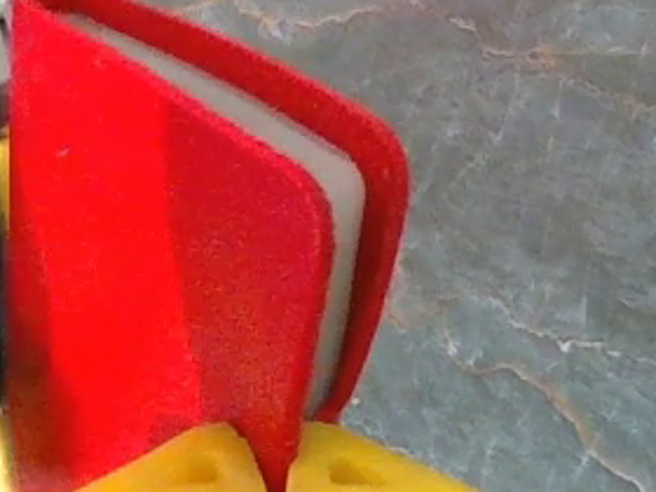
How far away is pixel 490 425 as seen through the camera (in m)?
0.29

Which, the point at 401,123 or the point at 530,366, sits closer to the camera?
the point at 530,366

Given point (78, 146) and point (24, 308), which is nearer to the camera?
point (78, 146)

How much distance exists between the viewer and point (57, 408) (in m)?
0.13

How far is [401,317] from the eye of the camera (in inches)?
12.72

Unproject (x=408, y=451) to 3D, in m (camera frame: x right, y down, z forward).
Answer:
(0.026, 0.065, 0.306)

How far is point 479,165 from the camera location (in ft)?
1.04

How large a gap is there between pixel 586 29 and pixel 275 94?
0.23 meters

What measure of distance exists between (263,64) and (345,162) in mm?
20

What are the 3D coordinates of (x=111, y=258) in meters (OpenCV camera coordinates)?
(-0.026, 0.001, 0.109)

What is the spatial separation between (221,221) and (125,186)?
0.067 feet

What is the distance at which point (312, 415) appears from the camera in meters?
0.09

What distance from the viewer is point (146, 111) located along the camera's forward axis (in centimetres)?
9.6

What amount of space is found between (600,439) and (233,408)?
194 mm

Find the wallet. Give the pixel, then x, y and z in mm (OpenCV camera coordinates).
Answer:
(160, 254), at (-18, 1, 100)

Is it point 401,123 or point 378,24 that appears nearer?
point 401,123

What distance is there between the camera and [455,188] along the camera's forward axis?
32.2 centimetres

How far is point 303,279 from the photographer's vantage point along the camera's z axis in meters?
0.08
